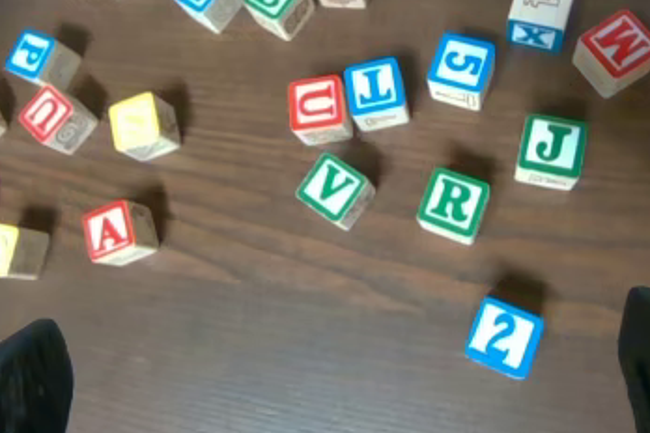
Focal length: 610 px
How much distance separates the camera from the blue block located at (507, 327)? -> Somewhere near 28.6 centimeters.
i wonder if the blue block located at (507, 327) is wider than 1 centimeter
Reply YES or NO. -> YES
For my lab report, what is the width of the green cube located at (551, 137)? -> About 3.1 centimeters, judging by the image.
